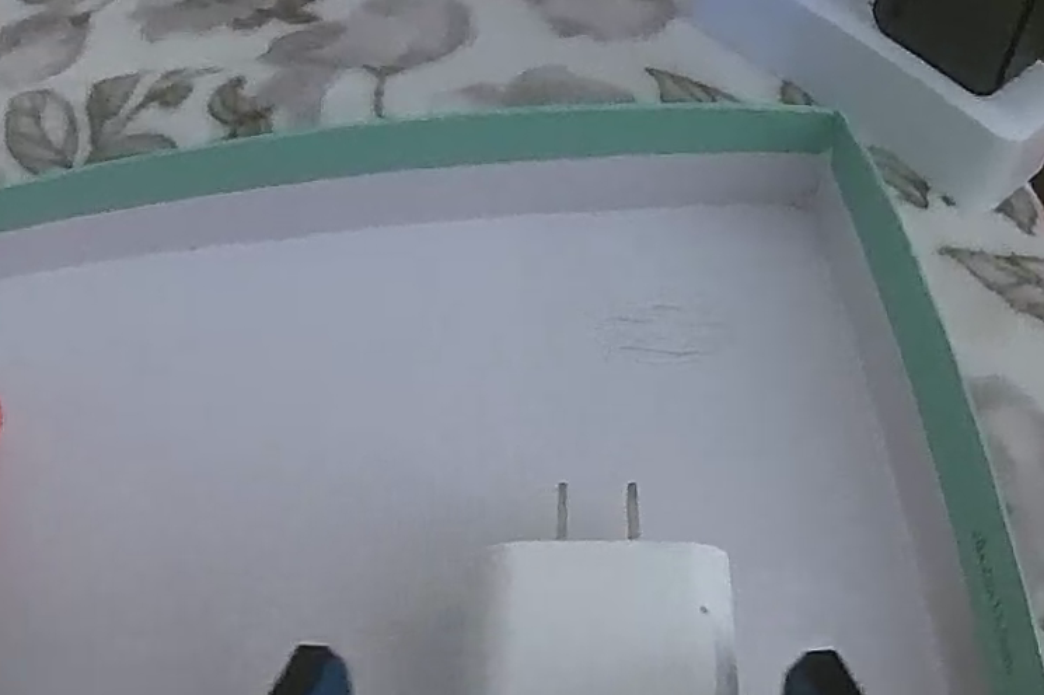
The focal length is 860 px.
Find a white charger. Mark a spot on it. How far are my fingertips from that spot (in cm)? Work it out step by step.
Where the fingertips would meet: pixel (566, 672), depth ≈ 12.9 cm
White charger: pixel (606, 674), depth ≈ 12.1 cm
Forward = object depth - fingertip depth = 12.1 - 12.9 = -0.8 cm
Right of the fingertips ≈ 0.6 cm
Down from the fingertips ≈ -0.2 cm
Distance = √(forward² + right² + down²) = √((-0.8)² + 0.6² + (-0.2)²) = 1.0 cm
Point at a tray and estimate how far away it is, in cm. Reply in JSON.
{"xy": [929, 351], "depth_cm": 15.4}
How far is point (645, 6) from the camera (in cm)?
25.3
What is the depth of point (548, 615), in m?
0.125
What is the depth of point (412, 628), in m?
0.152
